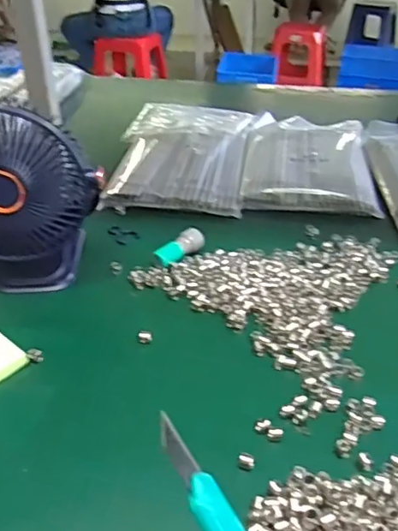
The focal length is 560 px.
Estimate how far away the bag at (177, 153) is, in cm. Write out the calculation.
Edge pixels: (100, 196), (240, 196)
Real span ≈ 21.0 cm
Span in pixels = 240 - 100 = 140 px
Depth = focal length × real span / span in pixels = 560 × 21.0 / 140 = 84.0 cm
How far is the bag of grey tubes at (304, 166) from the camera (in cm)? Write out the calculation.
Edge pixels: (240, 186), (375, 187)
Real span ≈ 20.6 cm
Span in pixels = √((375 - 240)² + (187 - 186)²) = 135 px
Depth = focal length × real span / span in pixels = 560 × 20.6 / 135 = 85.5 cm
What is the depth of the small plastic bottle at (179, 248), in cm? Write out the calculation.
Edge pixels: (158, 262), (202, 233)
Real span ≈ 5.8 cm
Span in pixels = √((202 - 158)² + (262 - 233)²) = 53 px
Depth = focal length × real span / span in pixels = 560 × 5.8 / 53 = 61.3 cm
